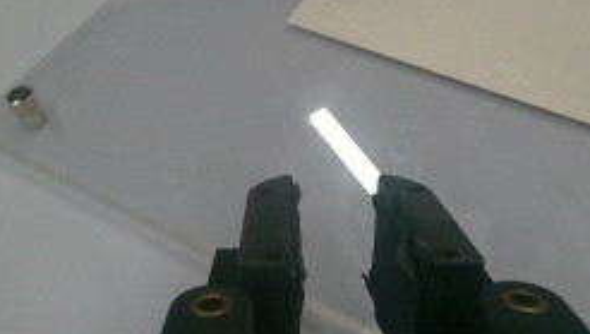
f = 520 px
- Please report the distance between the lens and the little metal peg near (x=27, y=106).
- 176 millimeters
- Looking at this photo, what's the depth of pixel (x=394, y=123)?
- 169 millimeters
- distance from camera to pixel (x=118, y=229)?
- 149 millimeters
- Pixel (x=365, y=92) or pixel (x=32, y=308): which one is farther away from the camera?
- pixel (x=365, y=92)
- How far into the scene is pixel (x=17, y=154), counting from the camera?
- 166 millimeters
